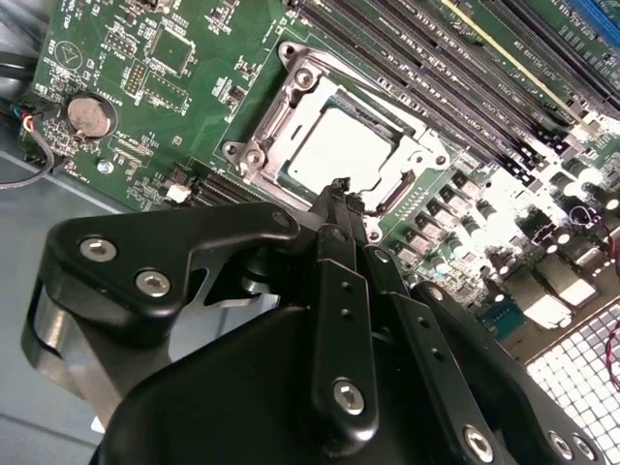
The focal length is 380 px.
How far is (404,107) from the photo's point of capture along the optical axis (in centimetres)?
18.6

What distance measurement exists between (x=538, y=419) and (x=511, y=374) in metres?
0.013

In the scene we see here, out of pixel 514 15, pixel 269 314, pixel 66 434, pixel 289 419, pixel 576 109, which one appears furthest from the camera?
pixel 576 109

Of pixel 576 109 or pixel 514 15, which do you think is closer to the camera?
pixel 514 15

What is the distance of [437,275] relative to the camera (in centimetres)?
24.1

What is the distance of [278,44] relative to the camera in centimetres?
17.3

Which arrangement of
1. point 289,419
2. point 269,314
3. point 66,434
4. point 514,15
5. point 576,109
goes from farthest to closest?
point 576,109
point 514,15
point 66,434
point 269,314
point 289,419

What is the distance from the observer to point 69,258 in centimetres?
6.8

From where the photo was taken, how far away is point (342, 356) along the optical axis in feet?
0.232

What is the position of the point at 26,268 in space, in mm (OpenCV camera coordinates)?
(-117, 16, 158)

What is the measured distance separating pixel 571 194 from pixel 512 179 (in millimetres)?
30

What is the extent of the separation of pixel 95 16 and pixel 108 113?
1.65 inches

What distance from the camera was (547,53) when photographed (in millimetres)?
168

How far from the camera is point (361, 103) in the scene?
0.600 feet

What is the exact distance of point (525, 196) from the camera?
212mm

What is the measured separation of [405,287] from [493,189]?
12.9 cm

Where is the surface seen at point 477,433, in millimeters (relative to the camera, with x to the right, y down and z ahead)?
(29, 35, 66)

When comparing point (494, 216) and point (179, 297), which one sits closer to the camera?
point (179, 297)

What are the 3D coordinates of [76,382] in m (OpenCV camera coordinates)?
(-0.044, 0.029, 0.072)

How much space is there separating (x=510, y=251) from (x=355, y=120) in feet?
0.422

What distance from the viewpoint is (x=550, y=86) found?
181mm

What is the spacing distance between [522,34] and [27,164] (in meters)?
0.249

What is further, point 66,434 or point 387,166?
point 387,166
